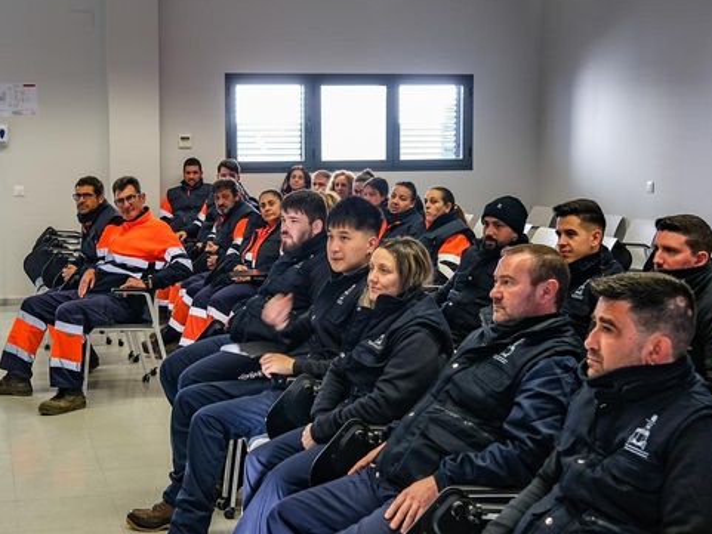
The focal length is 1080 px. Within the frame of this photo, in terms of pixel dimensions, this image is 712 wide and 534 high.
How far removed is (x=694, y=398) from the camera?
231cm

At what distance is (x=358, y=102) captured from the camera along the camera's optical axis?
35.7ft

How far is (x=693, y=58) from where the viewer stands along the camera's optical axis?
9071 mm

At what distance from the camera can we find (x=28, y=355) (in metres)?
6.37

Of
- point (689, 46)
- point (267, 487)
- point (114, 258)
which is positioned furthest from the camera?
point (689, 46)

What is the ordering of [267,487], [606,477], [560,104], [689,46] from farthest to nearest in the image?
[560,104]
[689,46]
[267,487]
[606,477]

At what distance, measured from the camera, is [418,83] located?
435 inches

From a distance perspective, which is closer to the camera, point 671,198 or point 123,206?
point 123,206

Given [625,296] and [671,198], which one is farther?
[671,198]

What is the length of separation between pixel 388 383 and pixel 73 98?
735 centimetres

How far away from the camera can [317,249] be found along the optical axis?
491 cm

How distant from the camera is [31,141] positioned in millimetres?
9738

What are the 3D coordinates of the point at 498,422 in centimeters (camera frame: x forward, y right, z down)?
(292, 37, 41)

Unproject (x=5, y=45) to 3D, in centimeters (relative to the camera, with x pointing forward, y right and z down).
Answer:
(959, -322, -204)

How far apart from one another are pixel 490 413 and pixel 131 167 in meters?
7.54

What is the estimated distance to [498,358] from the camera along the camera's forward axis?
2.95 meters

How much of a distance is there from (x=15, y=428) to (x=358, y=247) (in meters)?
2.59

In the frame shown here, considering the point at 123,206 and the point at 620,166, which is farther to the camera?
the point at 620,166

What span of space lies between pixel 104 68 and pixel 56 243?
88.5 inches

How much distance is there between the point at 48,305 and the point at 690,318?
15.5ft

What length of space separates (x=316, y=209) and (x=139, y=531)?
168cm

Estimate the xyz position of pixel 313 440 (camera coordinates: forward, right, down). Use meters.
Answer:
(3.49, -0.14, 0.56)

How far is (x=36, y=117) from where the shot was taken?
9.72 m
